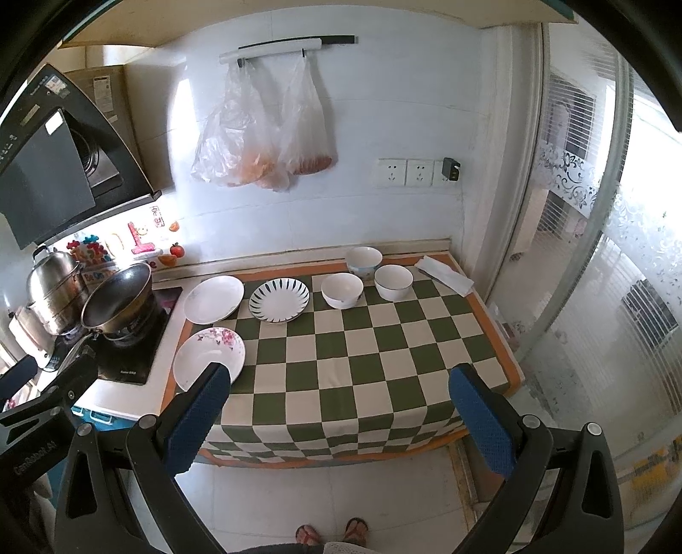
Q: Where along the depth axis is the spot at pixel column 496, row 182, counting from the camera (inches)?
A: 24.1 inches
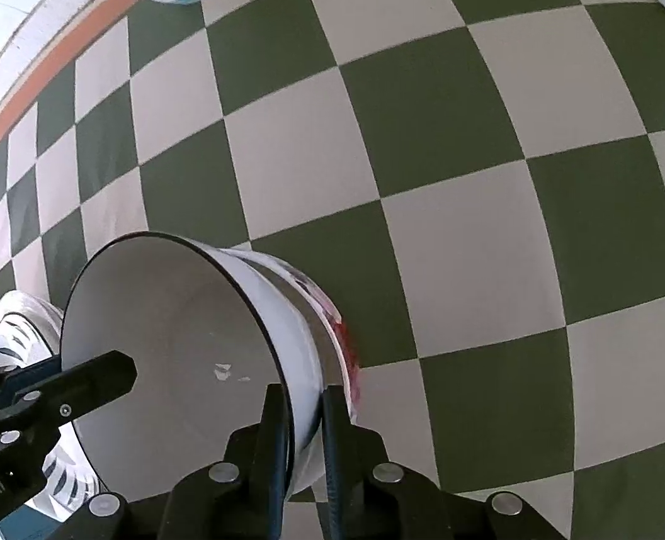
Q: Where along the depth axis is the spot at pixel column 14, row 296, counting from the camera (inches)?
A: 9.0 inches
